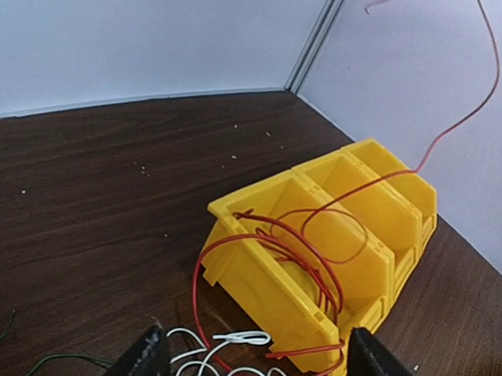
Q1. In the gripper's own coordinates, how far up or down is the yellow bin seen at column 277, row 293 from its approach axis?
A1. down by 10.2 centimetres

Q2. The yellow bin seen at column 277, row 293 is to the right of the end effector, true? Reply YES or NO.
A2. YES

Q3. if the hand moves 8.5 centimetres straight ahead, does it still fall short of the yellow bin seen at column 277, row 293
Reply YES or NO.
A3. YES

